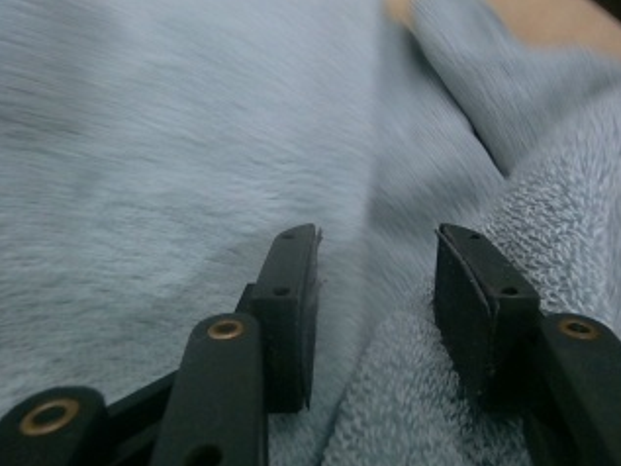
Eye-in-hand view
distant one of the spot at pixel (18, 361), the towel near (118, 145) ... The towel near (118, 145)
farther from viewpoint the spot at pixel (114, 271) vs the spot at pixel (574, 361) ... The spot at pixel (114, 271)
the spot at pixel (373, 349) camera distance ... 4 inches
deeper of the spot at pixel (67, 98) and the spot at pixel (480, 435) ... The spot at pixel (67, 98)
